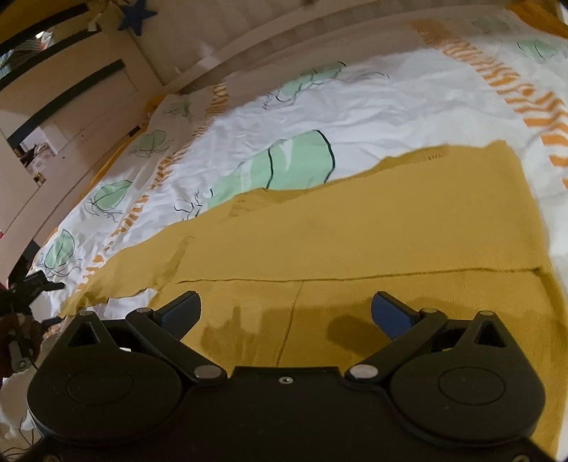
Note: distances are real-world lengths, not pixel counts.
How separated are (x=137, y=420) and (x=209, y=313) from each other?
0.197m

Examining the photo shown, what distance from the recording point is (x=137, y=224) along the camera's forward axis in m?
0.505

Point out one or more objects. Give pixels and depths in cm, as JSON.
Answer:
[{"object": "bedspread", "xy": [355, 106], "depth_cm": 38.1}, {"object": "mustard-yellow knitted garment", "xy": [373, 227], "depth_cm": 20.1}]

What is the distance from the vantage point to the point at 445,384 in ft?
0.151

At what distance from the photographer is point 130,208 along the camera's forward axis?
61.6 cm

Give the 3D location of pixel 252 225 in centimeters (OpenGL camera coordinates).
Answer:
(-3.9, 1.0, -29.0)

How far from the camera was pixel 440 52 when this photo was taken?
0.404 metres

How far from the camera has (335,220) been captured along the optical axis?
0.228 metres

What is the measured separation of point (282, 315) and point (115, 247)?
44.8cm

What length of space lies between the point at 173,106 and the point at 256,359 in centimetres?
111.1

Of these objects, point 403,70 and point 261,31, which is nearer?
point 403,70

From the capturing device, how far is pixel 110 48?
82.8 cm

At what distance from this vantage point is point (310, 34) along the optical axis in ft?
2.656

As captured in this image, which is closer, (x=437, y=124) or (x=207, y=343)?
(x=207, y=343)

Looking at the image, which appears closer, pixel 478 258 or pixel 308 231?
pixel 478 258

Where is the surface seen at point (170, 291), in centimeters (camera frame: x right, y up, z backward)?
(-13.3, -6.5, -27.7)

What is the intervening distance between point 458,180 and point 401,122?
133 mm

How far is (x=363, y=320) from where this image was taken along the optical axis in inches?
6.08
